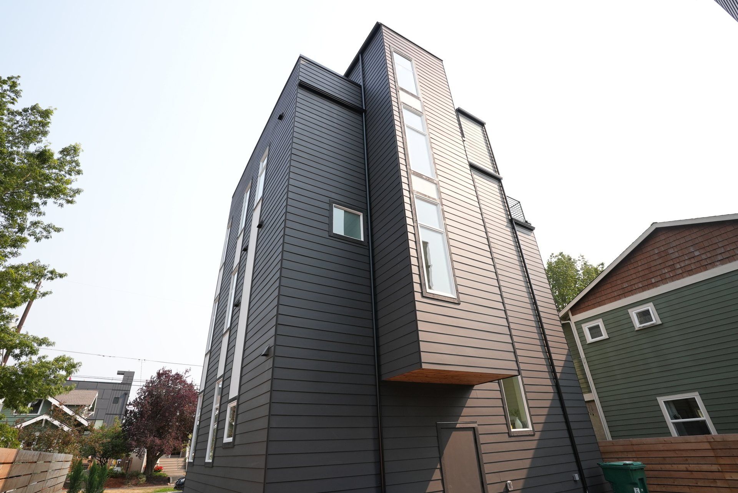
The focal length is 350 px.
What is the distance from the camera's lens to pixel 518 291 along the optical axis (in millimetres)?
9938

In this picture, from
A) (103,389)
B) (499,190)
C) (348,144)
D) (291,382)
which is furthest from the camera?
(103,389)

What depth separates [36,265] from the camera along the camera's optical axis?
1064 cm

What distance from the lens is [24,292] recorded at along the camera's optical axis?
9.90 m

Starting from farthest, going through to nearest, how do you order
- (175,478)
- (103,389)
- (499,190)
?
(103,389)
(175,478)
(499,190)

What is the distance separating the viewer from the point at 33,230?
11.0 meters

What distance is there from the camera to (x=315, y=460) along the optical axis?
205 inches

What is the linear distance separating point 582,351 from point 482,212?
835cm

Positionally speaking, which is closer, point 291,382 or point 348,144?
point 291,382

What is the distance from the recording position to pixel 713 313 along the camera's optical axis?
33.9 feet

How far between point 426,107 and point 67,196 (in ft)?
39.7

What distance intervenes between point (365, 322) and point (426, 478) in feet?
9.31

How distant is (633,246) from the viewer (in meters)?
12.8

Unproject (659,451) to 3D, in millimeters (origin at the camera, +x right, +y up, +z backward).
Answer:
(6649, -4686, -7914)

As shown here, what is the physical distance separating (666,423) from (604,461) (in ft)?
13.3

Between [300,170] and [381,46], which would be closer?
[300,170]

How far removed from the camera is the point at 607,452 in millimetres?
8875

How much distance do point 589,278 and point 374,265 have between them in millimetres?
30743

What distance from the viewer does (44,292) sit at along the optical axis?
11.0 m

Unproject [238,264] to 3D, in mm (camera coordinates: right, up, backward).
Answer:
(-4044, -564, -10680)

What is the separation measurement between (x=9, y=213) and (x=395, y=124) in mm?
11817

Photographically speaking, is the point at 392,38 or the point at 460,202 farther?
the point at 392,38

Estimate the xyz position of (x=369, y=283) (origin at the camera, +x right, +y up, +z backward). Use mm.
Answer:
(4, -778, -7328)
